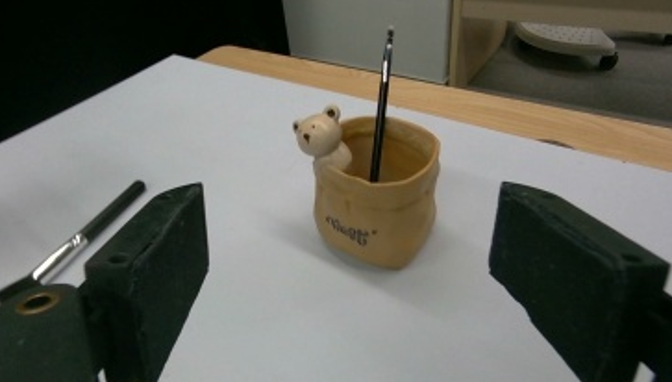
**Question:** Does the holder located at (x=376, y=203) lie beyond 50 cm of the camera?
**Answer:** No

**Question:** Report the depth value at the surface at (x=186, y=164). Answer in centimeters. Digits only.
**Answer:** 39.3

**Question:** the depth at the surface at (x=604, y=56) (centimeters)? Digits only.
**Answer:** 161.7

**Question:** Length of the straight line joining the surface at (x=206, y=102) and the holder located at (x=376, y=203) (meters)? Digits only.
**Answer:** 0.334

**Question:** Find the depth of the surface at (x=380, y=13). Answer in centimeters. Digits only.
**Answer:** 148.1

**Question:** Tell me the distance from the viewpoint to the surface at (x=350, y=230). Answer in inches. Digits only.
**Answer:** 10.1

